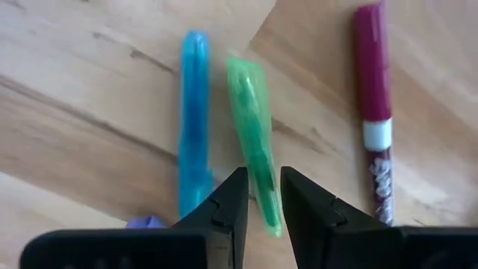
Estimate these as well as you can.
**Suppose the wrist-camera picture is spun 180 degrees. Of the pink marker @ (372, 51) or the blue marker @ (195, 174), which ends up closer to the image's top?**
the blue marker

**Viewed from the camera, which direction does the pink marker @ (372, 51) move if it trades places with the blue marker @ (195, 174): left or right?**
left

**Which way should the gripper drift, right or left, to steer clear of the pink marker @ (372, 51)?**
left

